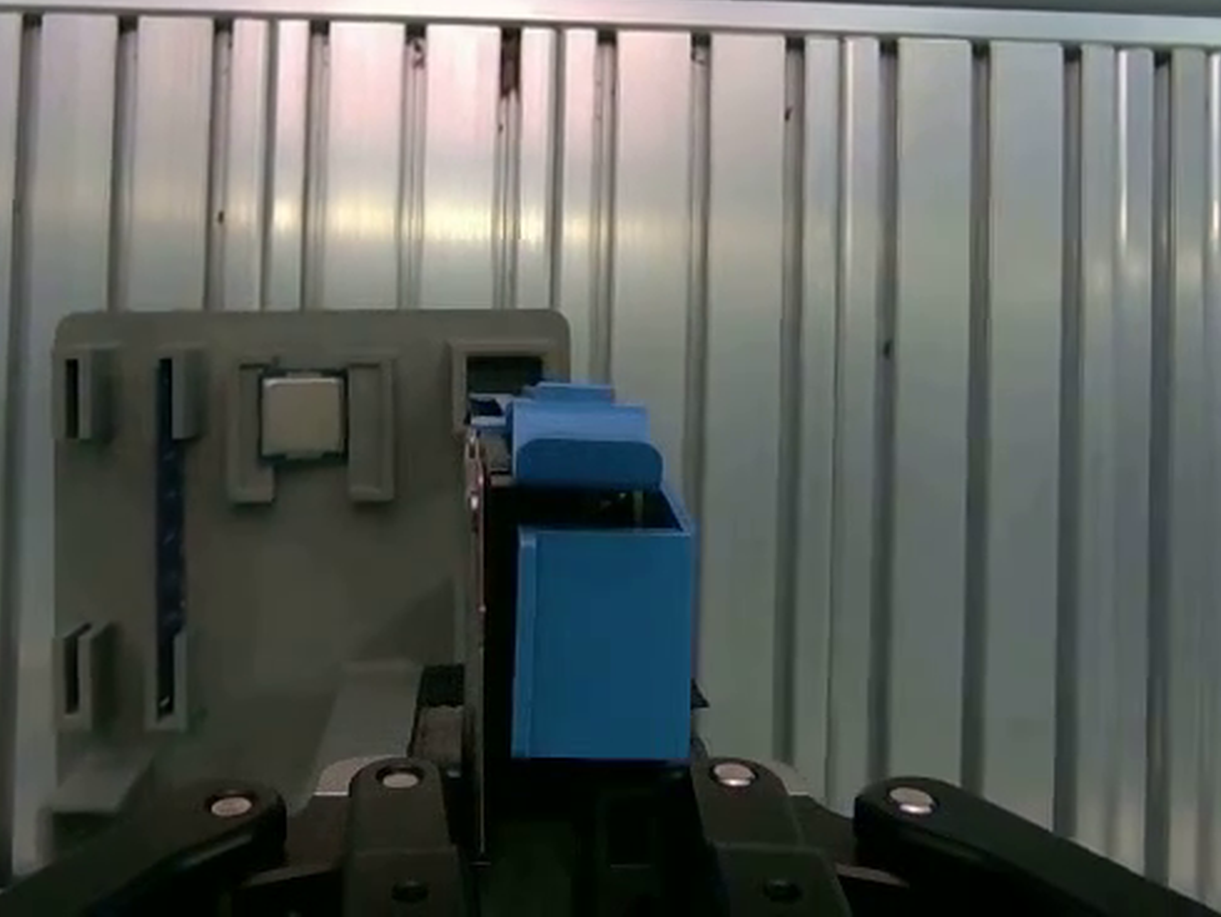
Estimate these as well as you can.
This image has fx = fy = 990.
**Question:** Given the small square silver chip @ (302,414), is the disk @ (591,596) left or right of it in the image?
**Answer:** right

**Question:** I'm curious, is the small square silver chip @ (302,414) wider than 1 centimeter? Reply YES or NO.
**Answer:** YES

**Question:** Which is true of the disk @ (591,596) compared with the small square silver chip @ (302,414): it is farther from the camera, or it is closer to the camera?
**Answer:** closer

